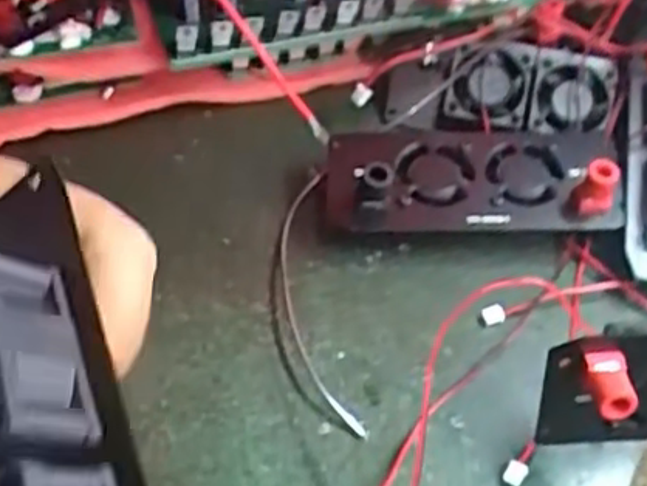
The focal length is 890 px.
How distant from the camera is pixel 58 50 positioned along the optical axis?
447 mm

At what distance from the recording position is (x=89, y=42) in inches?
17.99

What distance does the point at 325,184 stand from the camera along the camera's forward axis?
445 mm

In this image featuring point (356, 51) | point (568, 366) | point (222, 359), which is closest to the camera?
point (568, 366)

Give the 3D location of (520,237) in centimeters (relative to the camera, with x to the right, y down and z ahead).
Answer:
(9.6, -0.3, 43.0)

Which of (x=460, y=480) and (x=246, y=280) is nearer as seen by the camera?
(x=460, y=480)

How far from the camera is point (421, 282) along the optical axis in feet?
1.39

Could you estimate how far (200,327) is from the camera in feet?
1.28

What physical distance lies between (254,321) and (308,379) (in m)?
0.04

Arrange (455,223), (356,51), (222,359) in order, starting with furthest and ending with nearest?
1. (356,51)
2. (455,223)
3. (222,359)

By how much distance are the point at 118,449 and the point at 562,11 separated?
1.428 ft

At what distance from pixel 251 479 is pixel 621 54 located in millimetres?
301

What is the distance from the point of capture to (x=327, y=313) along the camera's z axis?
0.40 meters

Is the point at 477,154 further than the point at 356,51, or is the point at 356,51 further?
the point at 356,51

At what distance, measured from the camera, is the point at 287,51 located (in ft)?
1.68

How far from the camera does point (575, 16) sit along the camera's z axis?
0.53 meters

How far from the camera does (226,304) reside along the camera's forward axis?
0.40 meters

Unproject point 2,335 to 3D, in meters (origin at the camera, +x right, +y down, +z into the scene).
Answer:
(-0.055, 0.016, 0.156)

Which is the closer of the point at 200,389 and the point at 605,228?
the point at 200,389

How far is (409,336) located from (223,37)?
19.8cm

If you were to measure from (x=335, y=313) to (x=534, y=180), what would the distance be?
12.5cm

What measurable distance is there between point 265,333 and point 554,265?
14.6 cm

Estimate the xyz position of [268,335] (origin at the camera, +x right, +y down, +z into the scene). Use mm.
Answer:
(-24, 40, 394)
